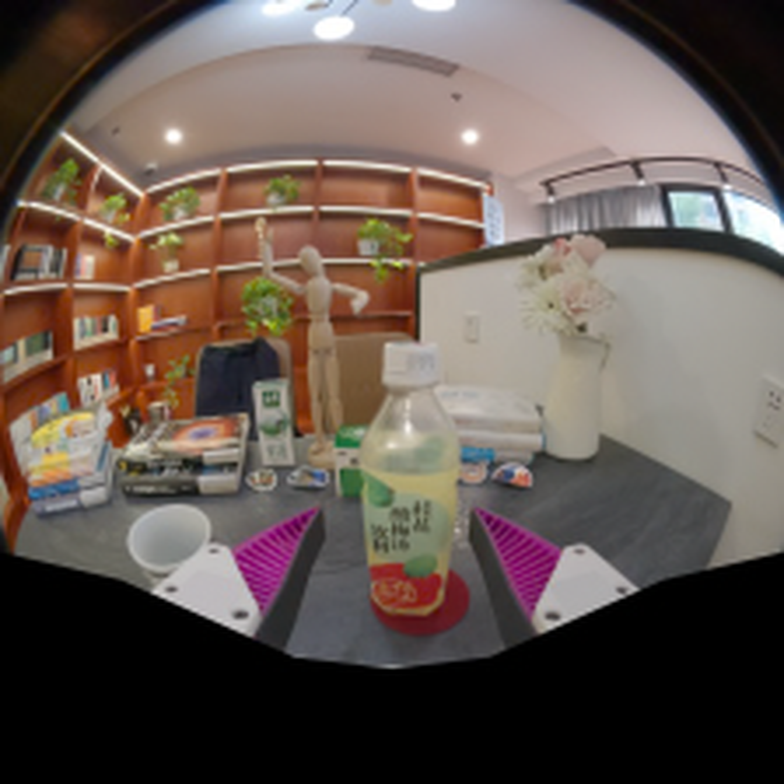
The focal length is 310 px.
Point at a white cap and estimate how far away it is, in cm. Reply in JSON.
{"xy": [411, 362], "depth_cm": 15.7}
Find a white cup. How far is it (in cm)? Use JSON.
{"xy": [162, 540], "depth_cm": 17.1}
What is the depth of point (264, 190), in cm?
189.7
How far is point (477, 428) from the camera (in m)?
0.46
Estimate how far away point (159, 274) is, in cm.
180.5
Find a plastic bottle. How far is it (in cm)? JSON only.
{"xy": [411, 456], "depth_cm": 15.3}
